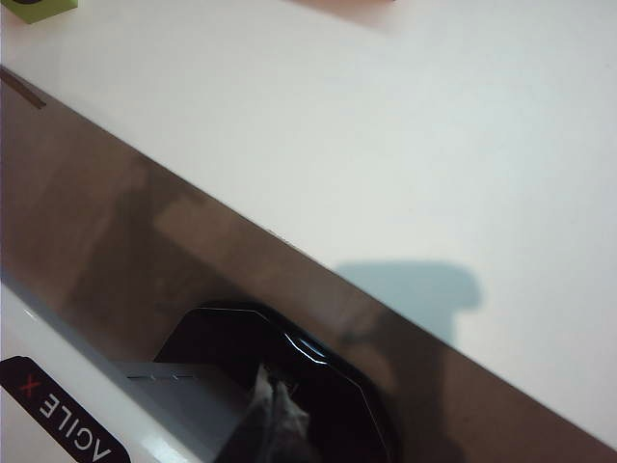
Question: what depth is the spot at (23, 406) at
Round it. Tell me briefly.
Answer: Close to 30 cm.

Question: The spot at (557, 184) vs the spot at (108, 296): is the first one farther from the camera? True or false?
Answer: false

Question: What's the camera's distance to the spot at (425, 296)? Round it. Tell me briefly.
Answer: That's 26 cm.

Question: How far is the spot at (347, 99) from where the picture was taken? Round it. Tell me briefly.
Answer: Depth: 29 cm.

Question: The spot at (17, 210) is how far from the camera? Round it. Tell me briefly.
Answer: It's roughly 125 cm from the lens.

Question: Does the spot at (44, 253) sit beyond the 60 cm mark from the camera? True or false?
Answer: true

